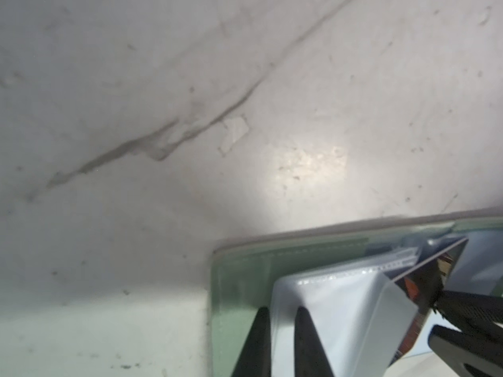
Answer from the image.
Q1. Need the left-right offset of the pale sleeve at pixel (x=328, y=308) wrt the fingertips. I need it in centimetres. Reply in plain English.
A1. The arm's lateral step to align the jaws with the pale sleeve at pixel (x=328, y=308) is 1.7 centimetres to the right.

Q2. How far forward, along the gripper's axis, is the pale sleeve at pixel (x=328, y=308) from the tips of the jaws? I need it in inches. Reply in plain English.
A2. Measured along the approach axis, the fingertips are short of the pale sleeve at pixel (x=328, y=308) by 0.6 inches.

